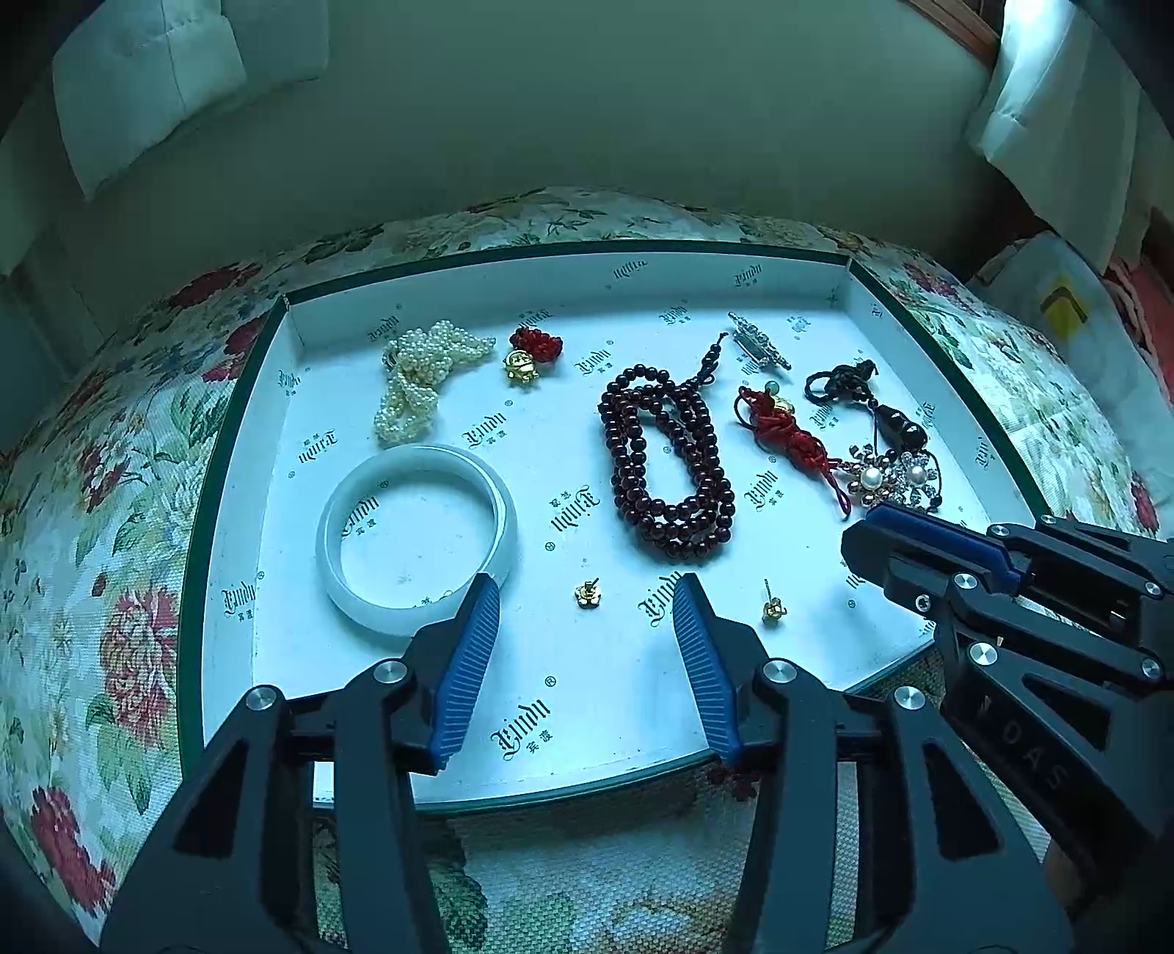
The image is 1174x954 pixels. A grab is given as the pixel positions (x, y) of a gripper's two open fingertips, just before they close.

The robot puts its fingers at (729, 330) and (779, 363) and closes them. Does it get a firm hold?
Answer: No

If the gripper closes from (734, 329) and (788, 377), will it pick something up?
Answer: No

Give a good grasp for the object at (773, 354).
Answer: [[735, 355], [770, 338]]

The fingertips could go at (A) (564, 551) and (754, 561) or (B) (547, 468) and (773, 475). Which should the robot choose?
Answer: B

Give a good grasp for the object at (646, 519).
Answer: [[569, 420], [738, 443]]

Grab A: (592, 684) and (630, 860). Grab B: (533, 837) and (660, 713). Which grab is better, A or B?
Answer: A

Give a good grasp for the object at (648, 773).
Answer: [[557, 737], [580, 829]]

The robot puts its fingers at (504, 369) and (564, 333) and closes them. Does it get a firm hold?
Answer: No

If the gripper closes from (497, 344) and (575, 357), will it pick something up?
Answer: Yes

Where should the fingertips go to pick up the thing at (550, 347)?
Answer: [[473, 338], [602, 369]]

